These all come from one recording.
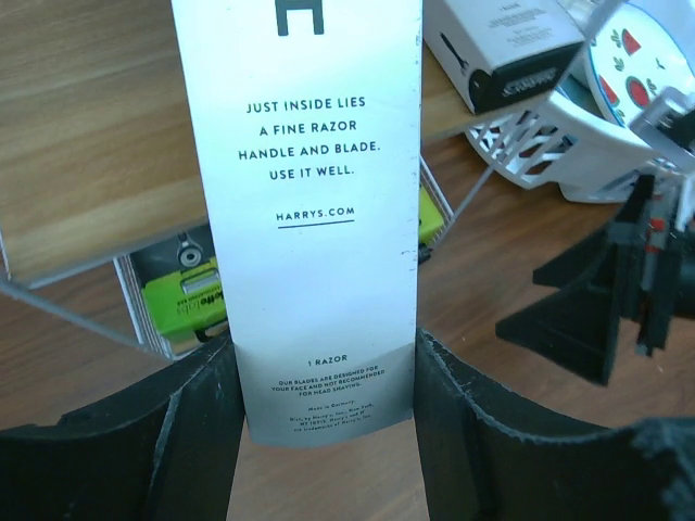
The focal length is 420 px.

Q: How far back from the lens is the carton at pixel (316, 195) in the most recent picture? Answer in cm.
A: 10.4
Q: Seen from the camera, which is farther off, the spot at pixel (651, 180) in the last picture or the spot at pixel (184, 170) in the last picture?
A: spot at pixel (651, 180) in the last picture
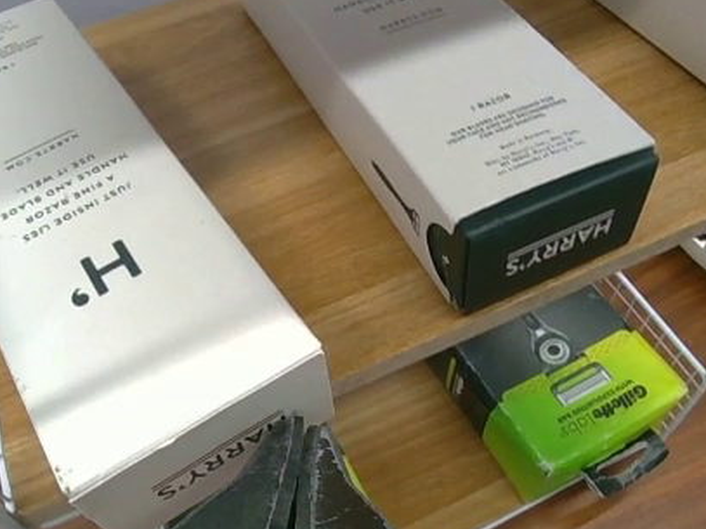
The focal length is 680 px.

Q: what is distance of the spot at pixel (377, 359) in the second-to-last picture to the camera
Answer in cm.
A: 12.4
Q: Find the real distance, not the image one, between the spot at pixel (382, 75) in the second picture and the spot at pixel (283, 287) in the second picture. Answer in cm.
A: 6.3
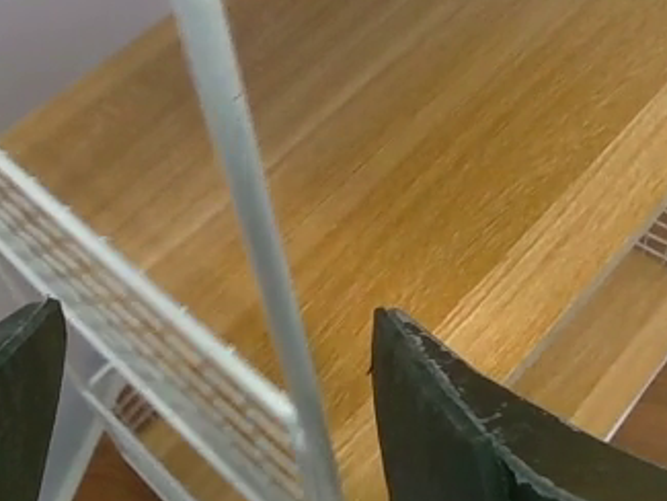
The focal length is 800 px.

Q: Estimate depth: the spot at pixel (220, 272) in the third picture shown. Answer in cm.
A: 23.1
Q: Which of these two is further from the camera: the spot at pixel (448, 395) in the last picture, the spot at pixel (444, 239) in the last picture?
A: spot at pixel (444, 239) in the last picture
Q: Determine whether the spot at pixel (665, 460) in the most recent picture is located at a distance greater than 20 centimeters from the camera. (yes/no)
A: Yes
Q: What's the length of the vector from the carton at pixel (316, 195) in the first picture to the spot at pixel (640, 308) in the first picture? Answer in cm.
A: 21.9
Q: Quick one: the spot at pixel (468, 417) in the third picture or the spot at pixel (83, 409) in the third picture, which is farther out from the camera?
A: spot at pixel (83, 409) in the third picture
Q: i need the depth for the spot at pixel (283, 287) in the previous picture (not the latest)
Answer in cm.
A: 18.7
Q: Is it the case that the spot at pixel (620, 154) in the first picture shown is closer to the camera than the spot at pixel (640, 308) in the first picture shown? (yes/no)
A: No
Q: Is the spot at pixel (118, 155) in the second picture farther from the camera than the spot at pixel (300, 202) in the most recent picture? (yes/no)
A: No
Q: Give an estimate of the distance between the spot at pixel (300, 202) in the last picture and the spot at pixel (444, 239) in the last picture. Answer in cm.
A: 4.4
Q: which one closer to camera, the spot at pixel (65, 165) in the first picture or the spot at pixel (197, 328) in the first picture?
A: spot at pixel (65, 165) in the first picture
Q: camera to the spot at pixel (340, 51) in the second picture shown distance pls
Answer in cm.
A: 19.5
